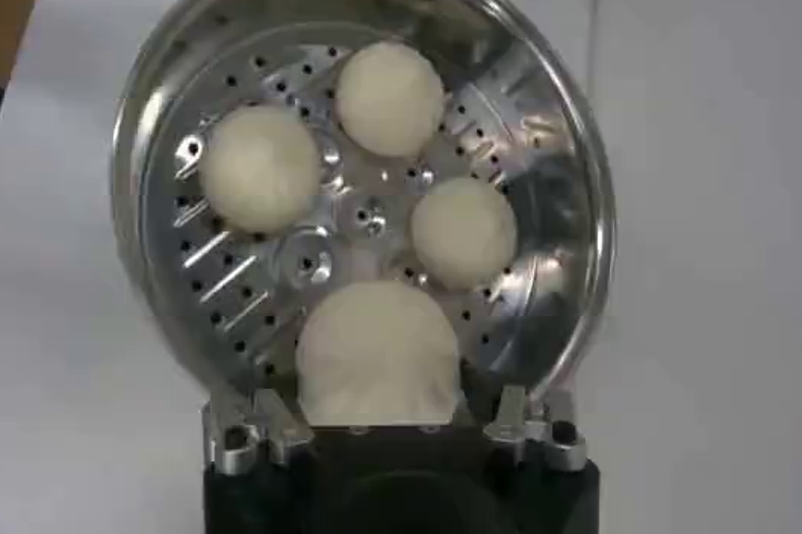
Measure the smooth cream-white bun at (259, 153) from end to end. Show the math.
Real size ≈ 7.4 cm
Endpoints: (259, 106), (259, 232)
Size in the image = 232 - 106 = 126 px
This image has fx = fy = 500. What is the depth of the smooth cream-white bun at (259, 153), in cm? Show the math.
Distance = focal length × real size / size in the image = 500 × 7.4 / 126 = 29.4 cm
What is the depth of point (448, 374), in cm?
20.2
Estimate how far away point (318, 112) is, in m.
0.343
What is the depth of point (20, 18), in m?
1.087
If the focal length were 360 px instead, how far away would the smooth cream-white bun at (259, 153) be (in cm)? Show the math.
Distance = focal length × real size / size in the image = 360 × 7.4 / 126 = 21.1 cm
